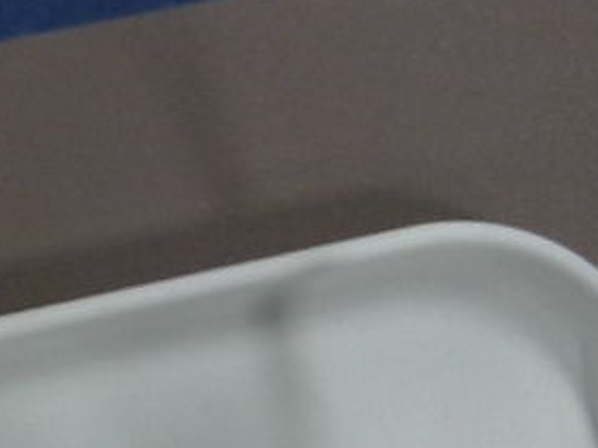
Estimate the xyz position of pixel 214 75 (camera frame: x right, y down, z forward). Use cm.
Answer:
(-1.4, -2.4, 16.1)

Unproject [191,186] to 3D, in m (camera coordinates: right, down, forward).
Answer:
(-0.017, -0.006, 0.160)

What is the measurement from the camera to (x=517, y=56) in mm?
170

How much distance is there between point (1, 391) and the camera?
0.500 ft

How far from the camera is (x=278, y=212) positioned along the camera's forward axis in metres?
0.16

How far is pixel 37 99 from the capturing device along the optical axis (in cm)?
15.6

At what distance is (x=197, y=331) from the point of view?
0.16 metres

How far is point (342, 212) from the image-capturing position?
0.16 meters

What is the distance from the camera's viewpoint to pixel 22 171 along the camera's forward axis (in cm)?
15.6

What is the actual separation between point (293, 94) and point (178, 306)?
40mm

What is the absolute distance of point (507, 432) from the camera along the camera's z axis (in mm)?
166

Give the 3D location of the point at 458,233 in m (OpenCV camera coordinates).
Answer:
(0.024, 0.001, 0.155)

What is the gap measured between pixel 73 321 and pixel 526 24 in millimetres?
89

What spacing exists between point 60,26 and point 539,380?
0.316 ft

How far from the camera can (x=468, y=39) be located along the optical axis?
0.17m

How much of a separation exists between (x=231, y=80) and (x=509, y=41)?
46 millimetres

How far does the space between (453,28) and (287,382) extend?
64 millimetres

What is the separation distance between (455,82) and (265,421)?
2.51 inches
